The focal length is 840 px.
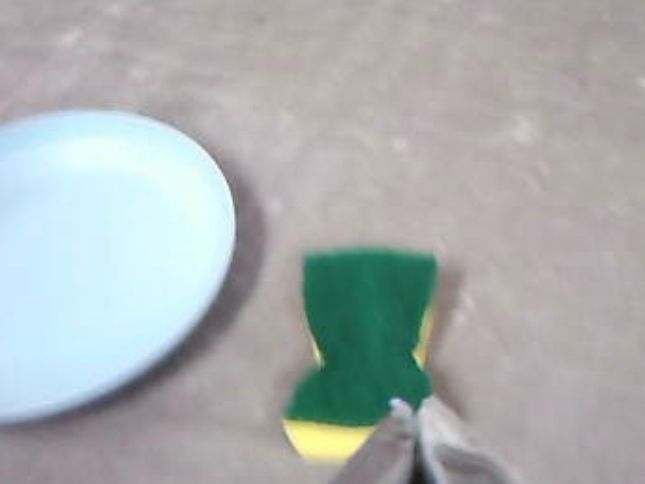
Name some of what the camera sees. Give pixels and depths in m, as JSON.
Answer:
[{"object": "plate", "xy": [38, 261], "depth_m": 0.476}, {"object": "cloth", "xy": [362, 329], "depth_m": 0.392}]

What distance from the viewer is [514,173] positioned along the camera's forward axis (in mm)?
481

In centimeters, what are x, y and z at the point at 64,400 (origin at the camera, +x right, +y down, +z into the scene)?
(-11.6, 7.2, 39.9)

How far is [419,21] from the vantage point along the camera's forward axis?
0.573 meters

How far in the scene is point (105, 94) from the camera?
0.565m

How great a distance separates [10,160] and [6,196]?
0.074ft

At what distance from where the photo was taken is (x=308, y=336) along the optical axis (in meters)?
0.433

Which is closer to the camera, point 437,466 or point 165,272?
point 437,466

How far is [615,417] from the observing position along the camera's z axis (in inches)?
15.01

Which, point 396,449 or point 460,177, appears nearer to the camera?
point 396,449

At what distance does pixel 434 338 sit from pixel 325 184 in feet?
0.403

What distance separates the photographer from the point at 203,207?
473 mm

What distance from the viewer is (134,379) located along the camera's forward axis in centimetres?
43.1

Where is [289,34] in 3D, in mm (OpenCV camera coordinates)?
(-21, -140, 580)

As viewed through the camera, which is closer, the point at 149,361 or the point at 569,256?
the point at 149,361

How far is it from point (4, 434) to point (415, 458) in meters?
0.359

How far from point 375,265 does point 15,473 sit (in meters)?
0.192

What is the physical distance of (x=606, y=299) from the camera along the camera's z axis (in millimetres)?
421
